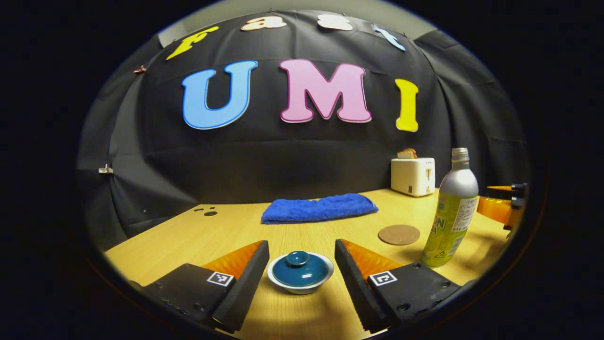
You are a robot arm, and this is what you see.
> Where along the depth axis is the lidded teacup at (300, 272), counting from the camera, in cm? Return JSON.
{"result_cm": 12.4}
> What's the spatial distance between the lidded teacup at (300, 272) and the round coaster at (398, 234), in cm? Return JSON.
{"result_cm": 23.4}
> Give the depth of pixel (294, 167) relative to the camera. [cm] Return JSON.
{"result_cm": 55.8}
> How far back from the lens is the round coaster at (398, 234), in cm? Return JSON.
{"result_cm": 23.9}
